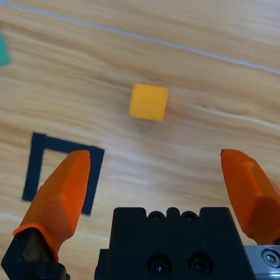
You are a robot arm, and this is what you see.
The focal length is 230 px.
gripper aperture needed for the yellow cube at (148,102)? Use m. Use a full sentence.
The breadth of the yellow cube at (148,102) is about 0.041 meters.

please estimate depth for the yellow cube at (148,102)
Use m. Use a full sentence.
The yellow cube at (148,102) lies at roughly 0.265 meters from the camera.

